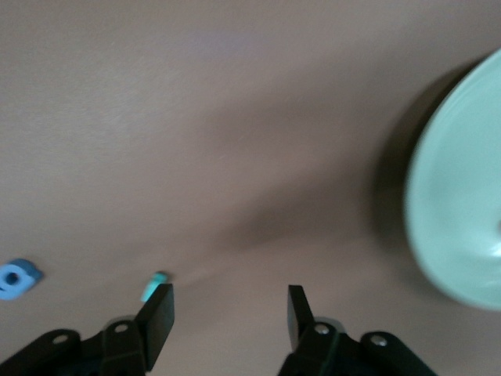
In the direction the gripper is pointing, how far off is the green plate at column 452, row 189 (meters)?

I'd say 0.062 meters.

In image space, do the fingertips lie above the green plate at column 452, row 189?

No.

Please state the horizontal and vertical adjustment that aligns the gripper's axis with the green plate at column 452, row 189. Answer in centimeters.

Move the gripper 15.9 centimeters to the right and 5.2 centimeters up.

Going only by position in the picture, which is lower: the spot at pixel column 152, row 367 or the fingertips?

In the picture, the spot at pixel column 152, row 367 appears lower than the fingertips.

